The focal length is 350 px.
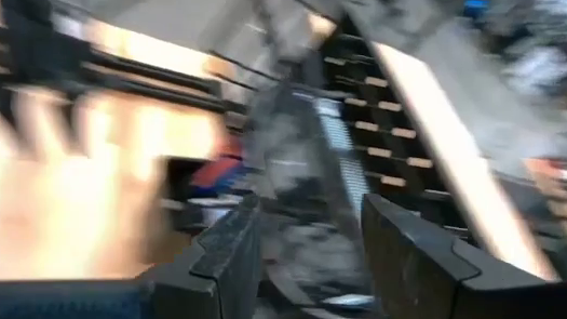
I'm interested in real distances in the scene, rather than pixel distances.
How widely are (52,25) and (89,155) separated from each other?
0.811 ft

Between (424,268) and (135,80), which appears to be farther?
(135,80)

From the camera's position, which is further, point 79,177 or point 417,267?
point 79,177

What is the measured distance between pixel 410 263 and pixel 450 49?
395.3 cm

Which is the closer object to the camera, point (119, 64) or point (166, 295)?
point (166, 295)

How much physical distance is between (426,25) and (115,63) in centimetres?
354.7

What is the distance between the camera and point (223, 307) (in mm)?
64

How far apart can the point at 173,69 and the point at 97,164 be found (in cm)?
29.7

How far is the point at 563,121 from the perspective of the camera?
11.051 feet

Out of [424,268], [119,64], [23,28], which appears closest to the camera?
[424,268]

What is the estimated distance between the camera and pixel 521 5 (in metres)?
3.321

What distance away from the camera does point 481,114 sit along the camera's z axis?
11.196 feet

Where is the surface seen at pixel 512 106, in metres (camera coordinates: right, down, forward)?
(2.233, -0.518, 3.409)

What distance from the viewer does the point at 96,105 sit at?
0.609 m

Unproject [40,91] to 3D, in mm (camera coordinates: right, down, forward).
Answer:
(-268, -75, 377)

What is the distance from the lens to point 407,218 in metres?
0.088

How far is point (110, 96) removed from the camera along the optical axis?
635mm

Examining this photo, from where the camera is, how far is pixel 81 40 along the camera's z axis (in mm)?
375

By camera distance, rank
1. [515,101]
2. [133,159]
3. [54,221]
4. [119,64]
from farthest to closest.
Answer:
[515,101] > [119,64] > [133,159] > [54,221]

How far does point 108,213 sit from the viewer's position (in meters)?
0.523

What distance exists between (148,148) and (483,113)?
140.52 inches

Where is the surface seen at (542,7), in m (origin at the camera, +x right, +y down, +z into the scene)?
(2.445, -1.438, 3.261)
